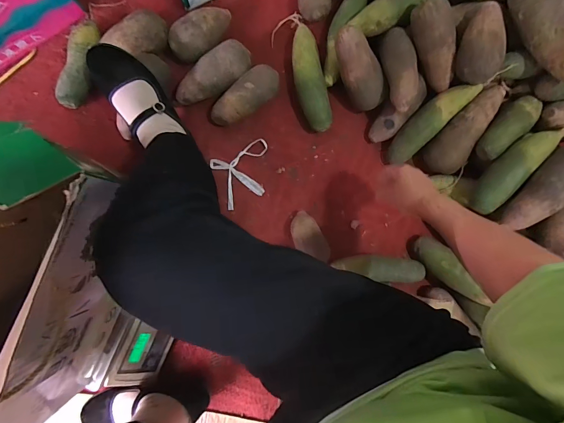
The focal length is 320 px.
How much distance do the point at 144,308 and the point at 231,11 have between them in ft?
2.050

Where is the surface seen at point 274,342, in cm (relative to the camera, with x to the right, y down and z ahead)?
(-0.9, 14.3, 35.2)

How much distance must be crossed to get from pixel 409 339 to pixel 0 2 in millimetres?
822

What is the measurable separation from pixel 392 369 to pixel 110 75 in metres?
0.608

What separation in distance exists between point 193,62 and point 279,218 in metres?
0.356

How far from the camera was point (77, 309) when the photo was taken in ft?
1.324

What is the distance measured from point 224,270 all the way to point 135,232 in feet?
0.344

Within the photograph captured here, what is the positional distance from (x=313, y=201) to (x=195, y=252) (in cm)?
40.9

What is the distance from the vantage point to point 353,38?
55.9 centimetres

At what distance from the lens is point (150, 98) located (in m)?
0.567

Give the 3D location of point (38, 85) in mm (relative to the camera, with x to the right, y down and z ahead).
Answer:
(-493, -255, 650)

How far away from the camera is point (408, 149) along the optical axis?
2.053ft

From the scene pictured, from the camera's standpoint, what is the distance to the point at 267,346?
350 mm

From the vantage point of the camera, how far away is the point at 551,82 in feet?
1.856

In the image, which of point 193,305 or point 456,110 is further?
point 456,110

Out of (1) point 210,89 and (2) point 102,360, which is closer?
(2) point 102,360

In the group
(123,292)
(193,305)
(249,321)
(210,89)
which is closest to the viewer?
(123,292)

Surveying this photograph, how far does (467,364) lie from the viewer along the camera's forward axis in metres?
0.307

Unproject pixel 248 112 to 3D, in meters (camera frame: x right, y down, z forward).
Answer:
(-0.066, -0.197, 0.637)

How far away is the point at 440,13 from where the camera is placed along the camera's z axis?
1.772ft

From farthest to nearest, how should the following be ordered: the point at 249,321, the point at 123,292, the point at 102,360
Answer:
the point at 102,360 > the point at 249,321 > the point at 123,292

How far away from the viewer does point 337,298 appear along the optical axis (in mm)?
367
